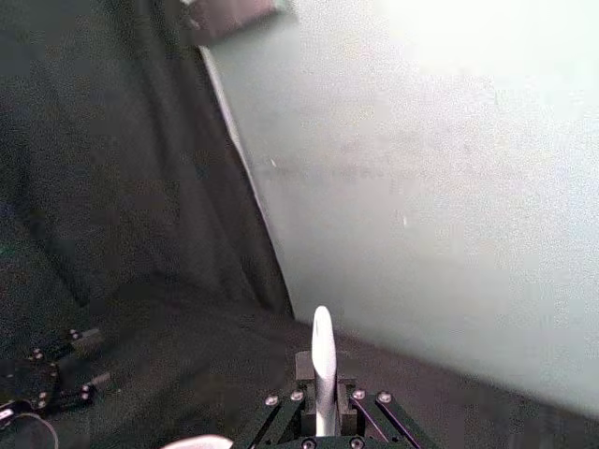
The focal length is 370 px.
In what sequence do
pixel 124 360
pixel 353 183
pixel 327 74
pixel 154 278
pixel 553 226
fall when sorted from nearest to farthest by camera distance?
1. pixel 553 226
2. pixel 124 360
3. pixel 327 74
4. pixel 353 183
5. pixel 154 278

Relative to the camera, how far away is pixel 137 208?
88.2cm

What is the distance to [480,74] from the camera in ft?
1.77

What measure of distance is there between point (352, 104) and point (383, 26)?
0.463 feet

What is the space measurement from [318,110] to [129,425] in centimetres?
61.8

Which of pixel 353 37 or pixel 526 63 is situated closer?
pixel 526 63

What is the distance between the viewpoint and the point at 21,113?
0.72 m

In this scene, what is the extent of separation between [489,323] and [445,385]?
1.259 feet

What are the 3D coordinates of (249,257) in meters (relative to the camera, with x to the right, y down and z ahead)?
(-0.136, 0.089, 1.011)

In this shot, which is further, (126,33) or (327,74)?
(126,33)

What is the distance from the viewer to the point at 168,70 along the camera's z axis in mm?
833

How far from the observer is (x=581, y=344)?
24.86 inches

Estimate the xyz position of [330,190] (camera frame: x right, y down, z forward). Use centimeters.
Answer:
(7.0, -7.8, 81.8)

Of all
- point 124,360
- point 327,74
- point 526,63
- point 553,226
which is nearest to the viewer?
point 526,63

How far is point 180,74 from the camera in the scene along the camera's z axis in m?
0.84

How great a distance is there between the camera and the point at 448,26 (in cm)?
53.5

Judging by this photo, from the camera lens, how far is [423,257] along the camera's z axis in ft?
2.45

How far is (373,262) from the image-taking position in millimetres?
837

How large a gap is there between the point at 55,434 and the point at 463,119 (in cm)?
75.3

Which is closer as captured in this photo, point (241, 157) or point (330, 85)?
point (330, 85)

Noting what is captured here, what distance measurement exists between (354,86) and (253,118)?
28.8 centimetres

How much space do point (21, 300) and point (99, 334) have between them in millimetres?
210

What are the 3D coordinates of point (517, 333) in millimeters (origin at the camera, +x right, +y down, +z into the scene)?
(415, 206, 696)
